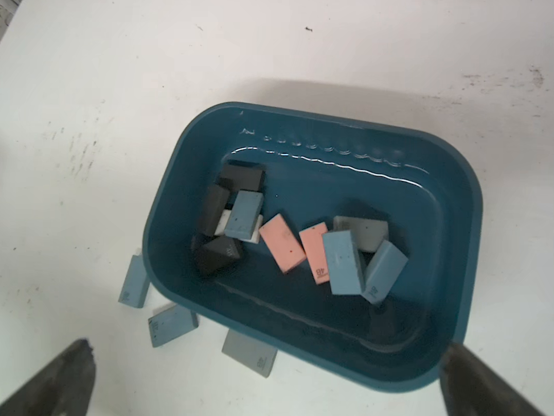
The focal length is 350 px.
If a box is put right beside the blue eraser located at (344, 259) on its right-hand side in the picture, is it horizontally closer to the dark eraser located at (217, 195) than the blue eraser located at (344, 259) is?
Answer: no
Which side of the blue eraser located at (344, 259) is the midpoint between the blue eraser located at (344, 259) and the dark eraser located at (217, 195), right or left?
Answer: left
